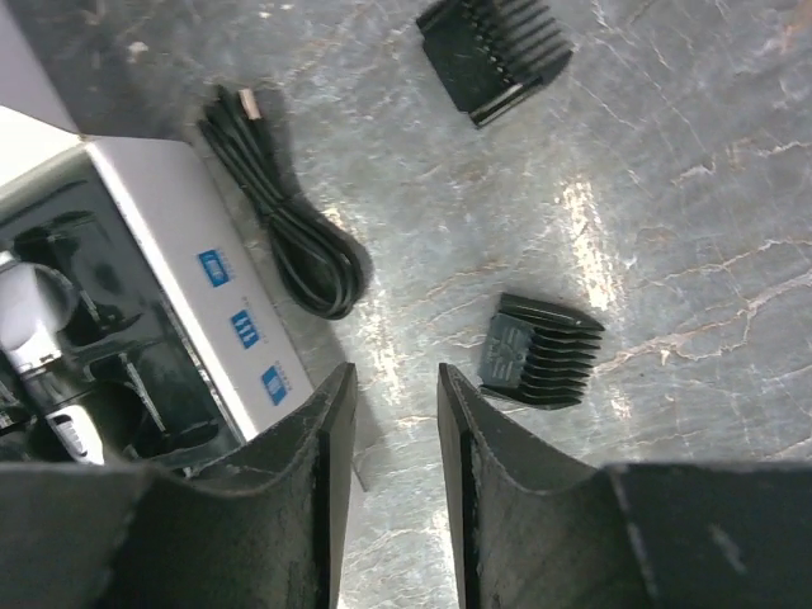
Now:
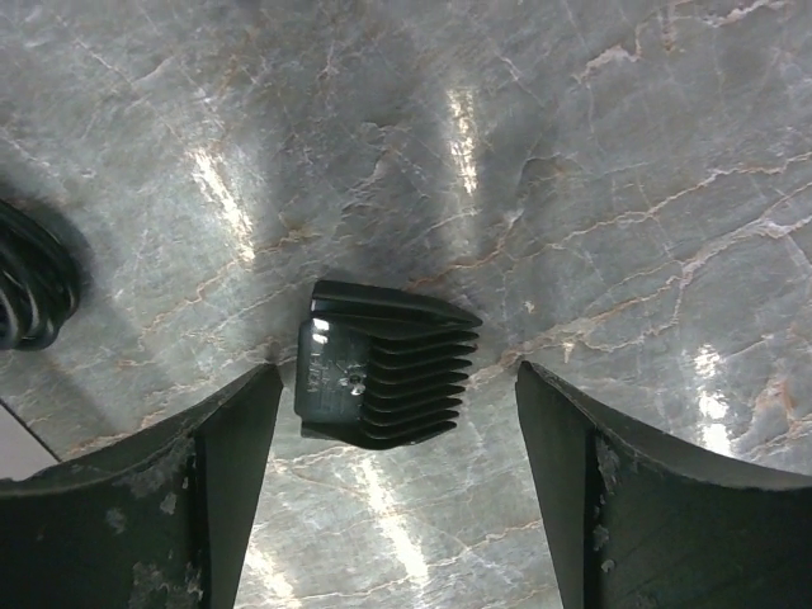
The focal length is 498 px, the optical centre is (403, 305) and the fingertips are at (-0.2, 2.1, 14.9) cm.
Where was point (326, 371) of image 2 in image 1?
[500, 350]
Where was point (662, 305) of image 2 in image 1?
[735, 329]
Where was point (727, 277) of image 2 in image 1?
[783, 313]
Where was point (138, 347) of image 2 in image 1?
[384, 327]
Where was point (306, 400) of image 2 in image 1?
[485, 369]
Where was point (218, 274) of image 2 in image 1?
[442, 285]
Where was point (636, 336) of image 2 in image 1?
[715, 350]
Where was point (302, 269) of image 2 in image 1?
[493, 286]
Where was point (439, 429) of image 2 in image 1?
[567, 401]
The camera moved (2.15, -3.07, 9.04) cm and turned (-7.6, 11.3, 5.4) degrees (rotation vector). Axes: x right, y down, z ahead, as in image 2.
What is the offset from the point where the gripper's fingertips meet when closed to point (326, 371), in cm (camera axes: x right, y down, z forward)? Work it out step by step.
Same point in image 1: (500, 350)
Lens distortion: small
Corrected for the turn = (500, 350) rotated by (7.6, -11.3, -5.4) degrees = (401, 279)
Shift in y = 279 - 371 = -92 px
Pixels from centre = 279 - 305 = -26 px
Depth = (focal length * move down - pixels from centre * move ahead) / shift = (498 * (-3.07) - (-26) * 9.04) / (-92) = (-1528.86 - (-235.04)) / (-92) = -1293.82 / (-92) = 14.1 cm
Right of the camera = (x - centre x) * depth / focal length = (326 - 403) * 14.1 / 498 = -2.2 cm
Down from the camera = (y - centre y) * depth / focal length = (371 - 305) * 14.1 / 498 = 1.9 cm
Offset = (right, down, depth) - fingertips = (-2.2, 1.9, 14.1) - (-0.2, 2.1, 14.9) = (-2.0, -0.2, -0.8) cm
If I closed now, would that point be between the fingertips? yes
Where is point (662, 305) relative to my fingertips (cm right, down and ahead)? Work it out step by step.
Same point in image 1: (735, 329)
Lens distortion: small
Corrected for the turn = (735, 329) rotated by (7.6, -11.3, -5.4) degrees = (607, 240)
Shift in y = 240 - 305 = -65 px
Pixels from centre = 240 - 305 = -65 px
Depth = (focal length * move down - pixels from centre * move ahead) / shift = (498 * (-3.07) - (-65) * 9.04) / (-65) = (-1528.86 - (-587.6)) / (-65) = -941.26 / (-65) = 14.5 cm
Right of the camera = (x - centre x) * depth / focal length = (662 - 403) * 14.5 / 498 = 7.5 cm
Down from the camera = (y - centre y) * depth / focal length = (305 - 305) * 14.5 / 498 = 0.0 cm
Offset = (right, down, depth) - fingertips = (7.5, 0.0, 14.5) - (-0.2, 2.1, 14.9) = (7.7, -2.1, -0.4) cm
If I closed now, would that point be between the fingertips? no
